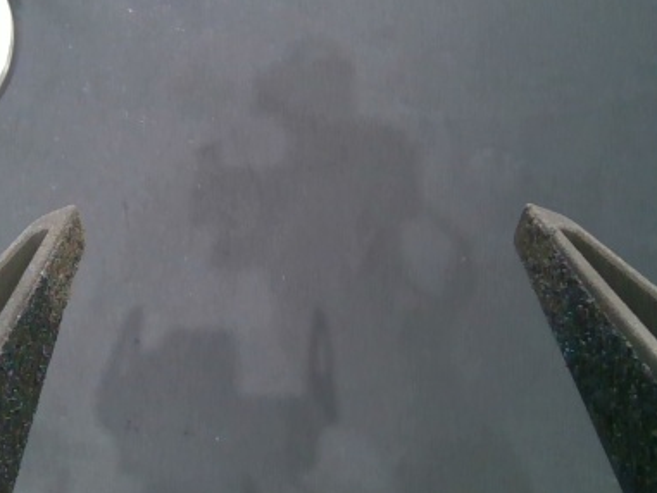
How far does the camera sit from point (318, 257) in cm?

33.1 cm.

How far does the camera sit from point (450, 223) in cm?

35.3 cm.

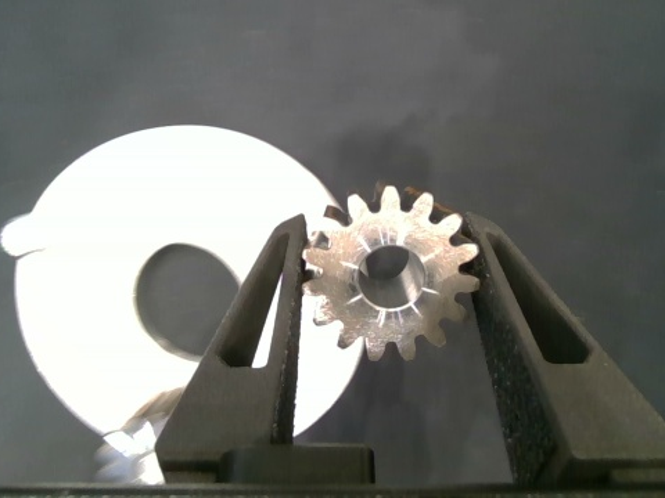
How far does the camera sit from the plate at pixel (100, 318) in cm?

18.2 cm.

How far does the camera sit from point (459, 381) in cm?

18.5 cm.

